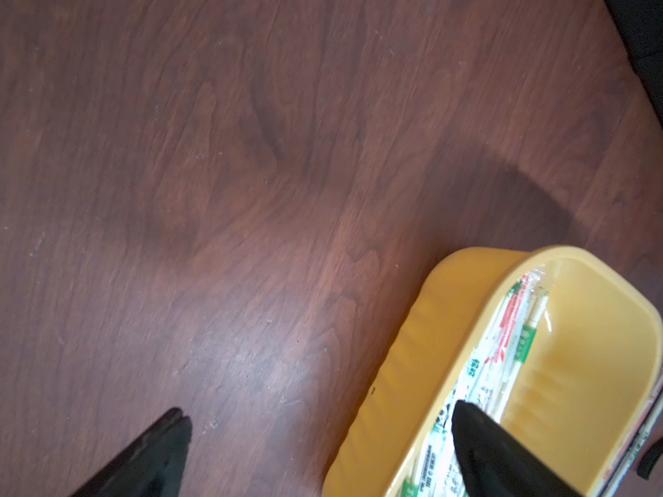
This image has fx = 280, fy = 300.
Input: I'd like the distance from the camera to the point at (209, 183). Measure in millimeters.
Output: Approximately 145 millimeters.
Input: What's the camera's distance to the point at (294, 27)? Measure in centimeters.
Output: Approximately 14.4 centimeters.
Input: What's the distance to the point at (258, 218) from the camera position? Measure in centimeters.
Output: Approximately 15.6 centimeters.
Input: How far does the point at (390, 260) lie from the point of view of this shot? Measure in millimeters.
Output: Approximately 185 millimeters.
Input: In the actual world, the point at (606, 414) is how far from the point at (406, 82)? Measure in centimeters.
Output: Approximately 24.7 centimeters.
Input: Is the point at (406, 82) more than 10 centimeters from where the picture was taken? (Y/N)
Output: Y.
